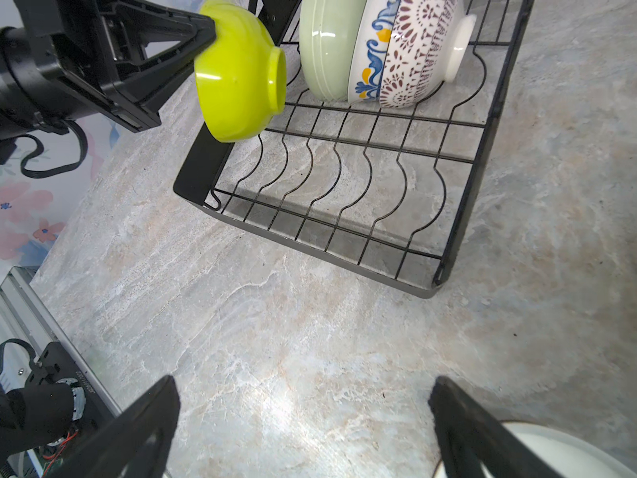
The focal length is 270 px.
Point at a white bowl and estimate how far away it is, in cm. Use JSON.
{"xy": [378, 15], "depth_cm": 22.4}
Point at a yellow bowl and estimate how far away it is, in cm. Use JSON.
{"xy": [241, 70], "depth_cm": 21.8}
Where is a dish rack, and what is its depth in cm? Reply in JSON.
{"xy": [354, 183], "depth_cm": 30.5}
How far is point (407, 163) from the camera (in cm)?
29.0
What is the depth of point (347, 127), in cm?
32.8
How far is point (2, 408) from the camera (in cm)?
28.1
